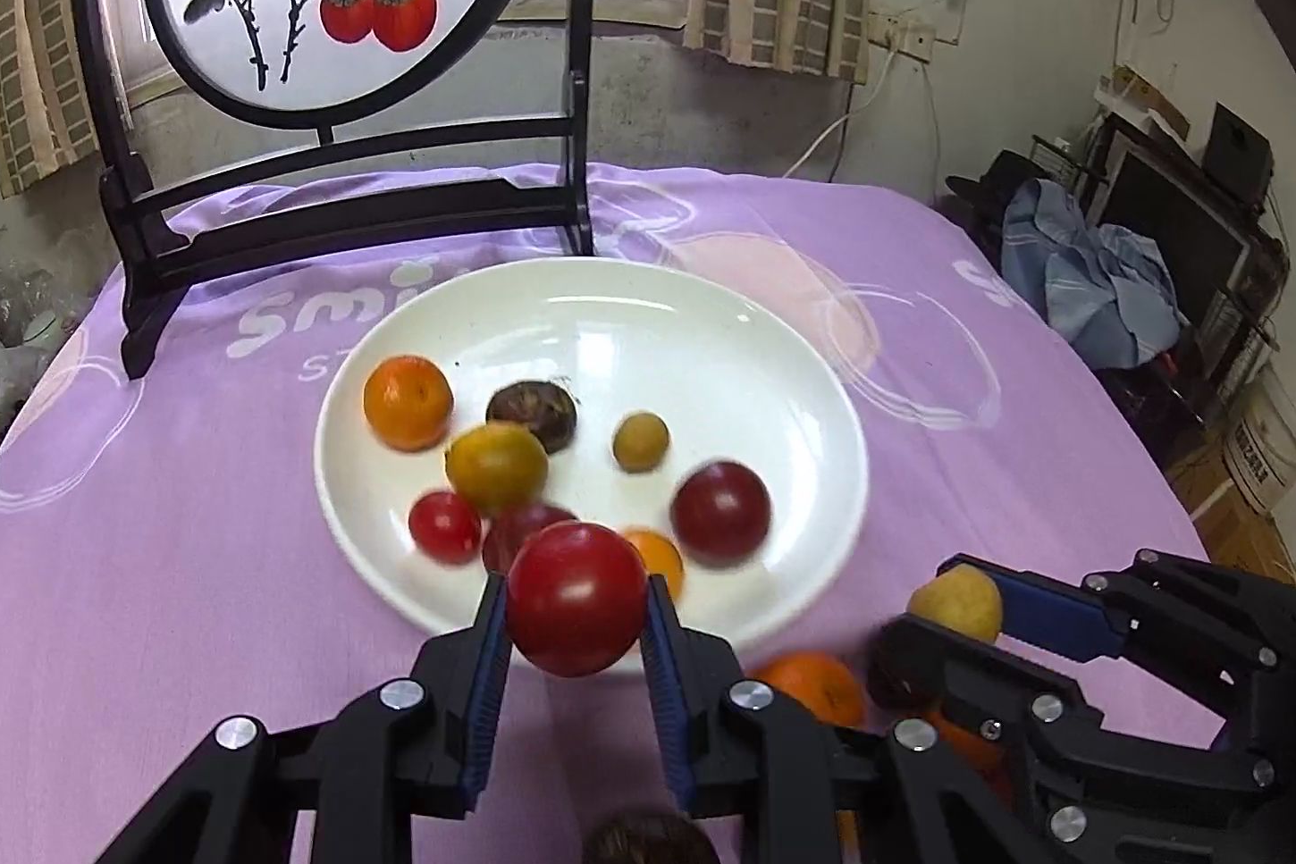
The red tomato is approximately 2.8 centimetres in width.
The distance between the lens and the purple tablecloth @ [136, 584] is 20.1 centimetres.
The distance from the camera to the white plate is 27.4 centimetres.
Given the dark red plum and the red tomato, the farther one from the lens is the dark red plum.
